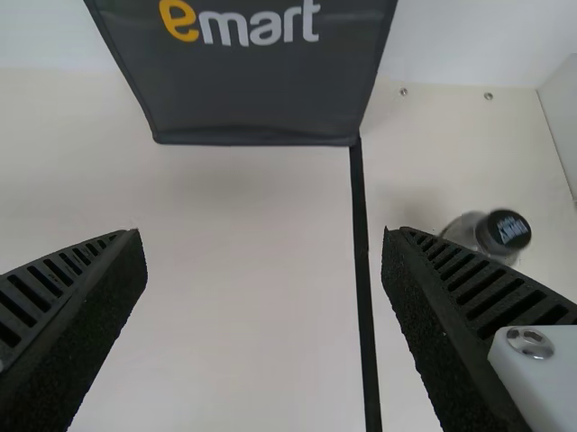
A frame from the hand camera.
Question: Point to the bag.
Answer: (x=253, y=89)

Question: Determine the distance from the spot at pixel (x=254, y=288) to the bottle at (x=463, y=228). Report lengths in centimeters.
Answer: Approx. 24.3 centimetres

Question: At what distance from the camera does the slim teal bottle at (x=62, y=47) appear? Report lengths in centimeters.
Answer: No slim teal bottle in view, so I can't say.

